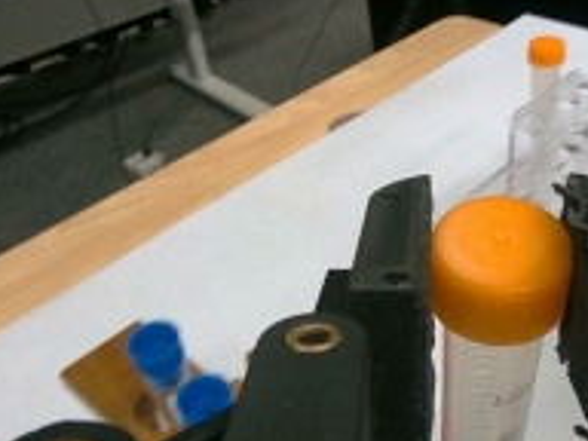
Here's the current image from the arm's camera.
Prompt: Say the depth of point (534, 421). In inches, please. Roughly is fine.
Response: 12 inches

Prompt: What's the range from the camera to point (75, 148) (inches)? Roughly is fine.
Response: 73 inches

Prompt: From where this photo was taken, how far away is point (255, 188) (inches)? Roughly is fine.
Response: 20 inches

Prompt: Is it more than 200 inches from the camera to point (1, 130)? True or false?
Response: false

